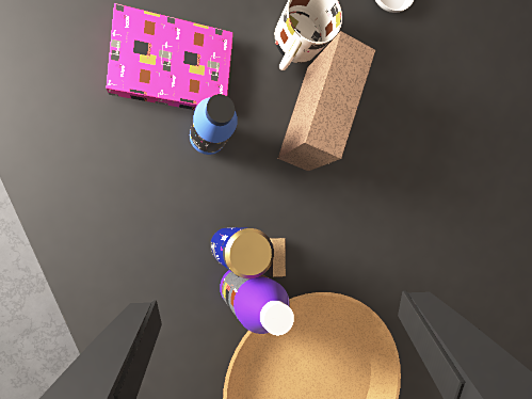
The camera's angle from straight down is 17 degrees.
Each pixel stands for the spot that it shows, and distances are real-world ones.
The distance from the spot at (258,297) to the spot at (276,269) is 14 cm.
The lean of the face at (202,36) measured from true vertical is 90 degrees.
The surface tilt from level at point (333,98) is 0 degrees.
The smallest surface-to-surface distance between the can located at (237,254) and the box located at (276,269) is 3 cm.
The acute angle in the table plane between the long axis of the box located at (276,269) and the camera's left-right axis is 89 degrees.
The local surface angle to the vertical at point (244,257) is 90 degrees.
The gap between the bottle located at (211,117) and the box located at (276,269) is 14 cm.
